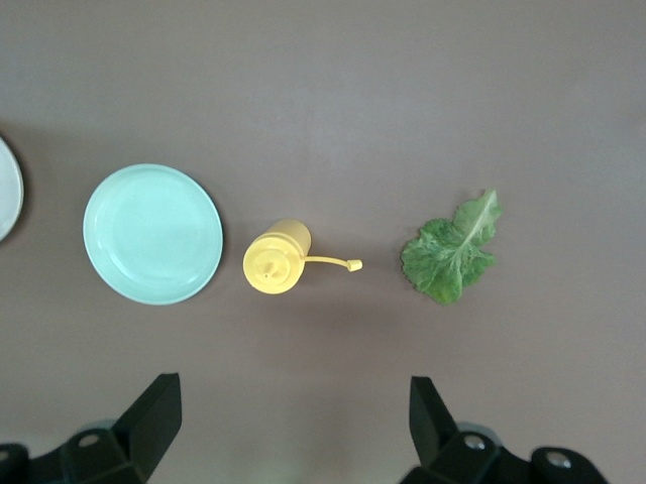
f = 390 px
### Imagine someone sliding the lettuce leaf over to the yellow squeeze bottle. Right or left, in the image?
left

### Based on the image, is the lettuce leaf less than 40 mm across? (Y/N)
N

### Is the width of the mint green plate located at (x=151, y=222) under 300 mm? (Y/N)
Y

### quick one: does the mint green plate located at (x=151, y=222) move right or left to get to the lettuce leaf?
right

